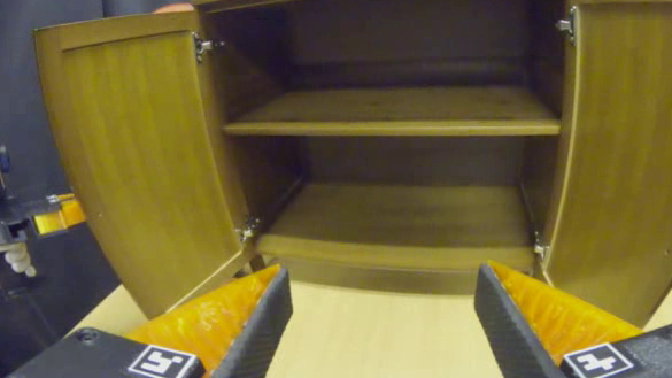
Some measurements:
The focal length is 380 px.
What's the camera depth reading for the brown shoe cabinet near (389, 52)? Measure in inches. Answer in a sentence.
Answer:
The camera is 28.5 inches from the brown shoe cabinet near (389, 52).
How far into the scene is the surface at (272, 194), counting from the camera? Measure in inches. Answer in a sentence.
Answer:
The camera is 30.6 inches from the surface at (272, 194).
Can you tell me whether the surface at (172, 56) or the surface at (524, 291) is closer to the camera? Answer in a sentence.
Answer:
The surface at (524, 291) is the nearer one.
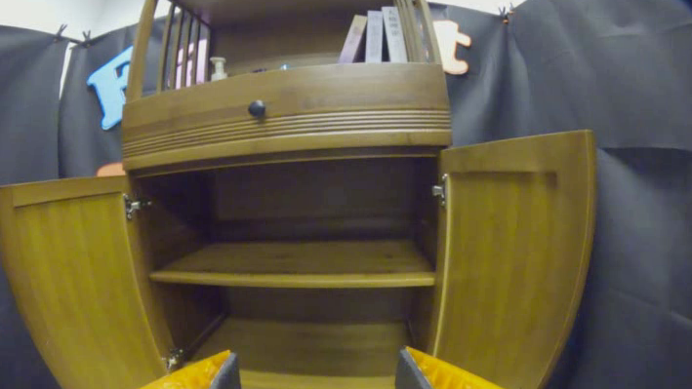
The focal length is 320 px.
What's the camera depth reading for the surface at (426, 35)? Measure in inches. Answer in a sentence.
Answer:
The camera is 17.5 inches from the surface at (426, 35).
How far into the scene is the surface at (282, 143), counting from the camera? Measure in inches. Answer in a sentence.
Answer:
The camera is 16.8 inches from the surface at (282, 143).
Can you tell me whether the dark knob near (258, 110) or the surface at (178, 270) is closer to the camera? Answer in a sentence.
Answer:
The dark knob near (258, 110) is the nearer one.
